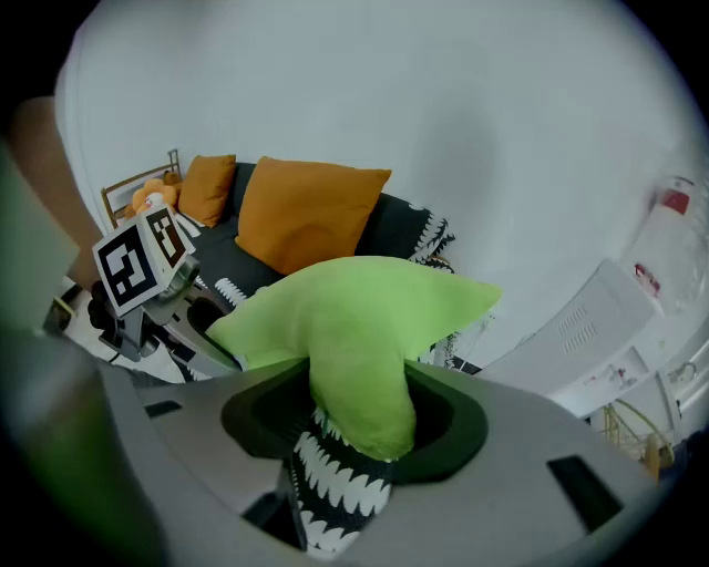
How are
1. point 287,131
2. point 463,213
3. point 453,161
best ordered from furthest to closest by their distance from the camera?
point 287,131, point 463,213, point 453,161

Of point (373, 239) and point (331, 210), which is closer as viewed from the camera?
point (331, 210)

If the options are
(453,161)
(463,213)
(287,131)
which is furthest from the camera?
(287,131)

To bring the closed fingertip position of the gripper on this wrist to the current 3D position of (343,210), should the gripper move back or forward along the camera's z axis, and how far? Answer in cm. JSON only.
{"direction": "forward", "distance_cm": 27.5}

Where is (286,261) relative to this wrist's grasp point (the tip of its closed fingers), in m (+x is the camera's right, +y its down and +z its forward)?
(-0.201, -0.106, 0.346)

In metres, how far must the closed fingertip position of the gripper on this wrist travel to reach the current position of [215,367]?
0.132

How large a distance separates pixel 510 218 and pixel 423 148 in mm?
300

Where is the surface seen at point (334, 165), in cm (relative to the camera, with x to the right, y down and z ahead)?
(-6.8, -31.4, 40.1)

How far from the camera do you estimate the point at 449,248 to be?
0.470 meters

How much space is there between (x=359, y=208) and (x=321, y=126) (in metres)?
0.370

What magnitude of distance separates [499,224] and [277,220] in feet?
2.050

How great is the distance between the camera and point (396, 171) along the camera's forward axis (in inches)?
16.82

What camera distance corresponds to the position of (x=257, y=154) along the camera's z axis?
1.957 ft

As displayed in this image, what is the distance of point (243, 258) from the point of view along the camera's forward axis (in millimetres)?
501

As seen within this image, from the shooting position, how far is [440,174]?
14.93 inches

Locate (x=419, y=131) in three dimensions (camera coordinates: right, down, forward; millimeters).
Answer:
(160, -396, 340)

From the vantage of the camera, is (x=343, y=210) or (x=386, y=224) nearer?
(x=343, y=210)

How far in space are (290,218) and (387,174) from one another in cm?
27.7

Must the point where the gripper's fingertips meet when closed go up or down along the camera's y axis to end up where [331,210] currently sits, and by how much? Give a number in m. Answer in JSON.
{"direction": "up", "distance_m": 0.222}

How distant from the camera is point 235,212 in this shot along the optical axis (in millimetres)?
675

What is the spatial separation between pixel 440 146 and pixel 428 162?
0.053 m

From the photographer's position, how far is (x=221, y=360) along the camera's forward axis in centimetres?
12.4

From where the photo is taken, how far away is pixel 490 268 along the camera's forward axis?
0.435 metres

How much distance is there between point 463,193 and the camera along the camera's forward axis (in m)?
0.376

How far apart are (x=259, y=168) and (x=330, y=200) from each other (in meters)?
0.351

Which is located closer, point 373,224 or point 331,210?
point 331,210

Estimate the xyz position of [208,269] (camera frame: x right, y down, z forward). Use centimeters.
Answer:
(-48.5, -3.4, 43.1)
